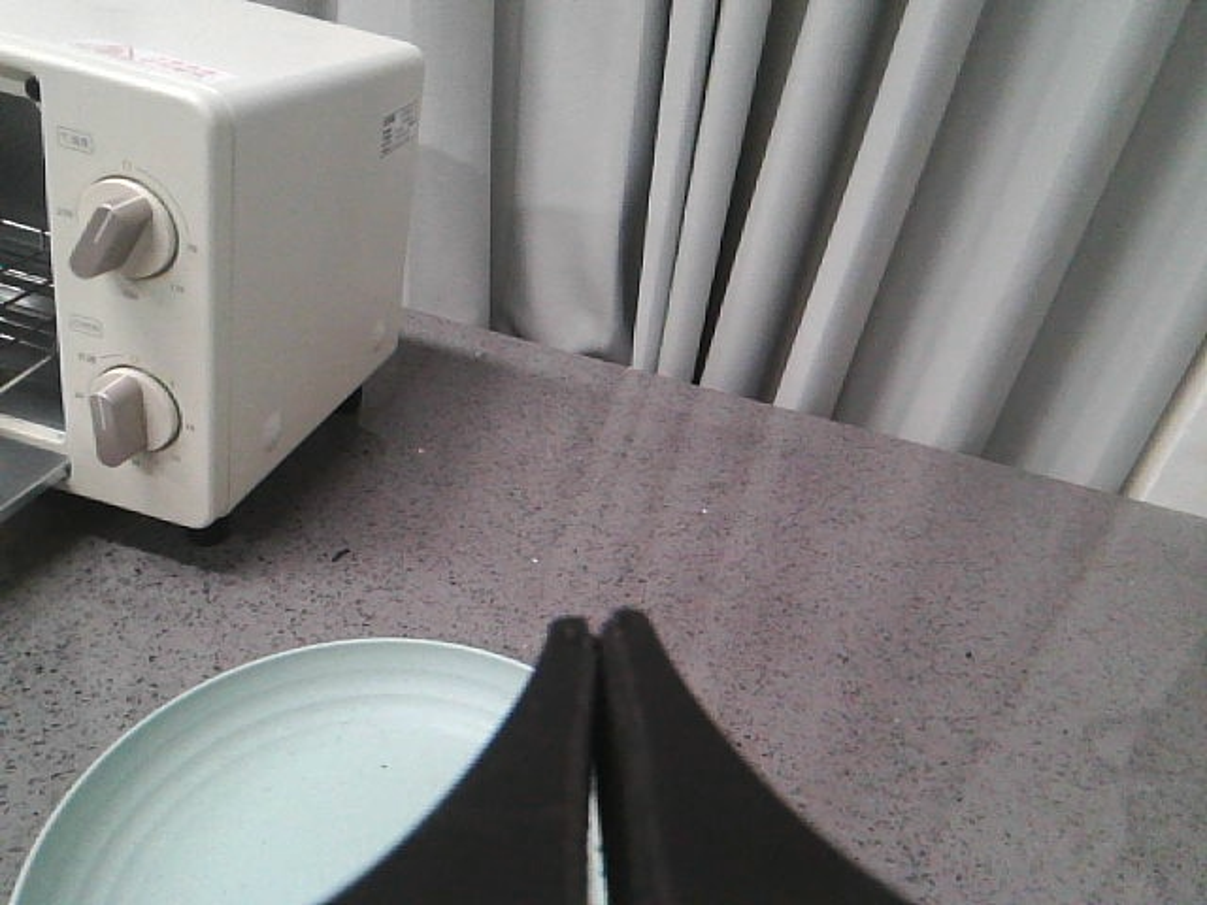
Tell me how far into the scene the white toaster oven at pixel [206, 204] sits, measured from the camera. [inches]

13 inches

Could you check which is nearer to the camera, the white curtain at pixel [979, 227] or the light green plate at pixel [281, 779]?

The light green plate

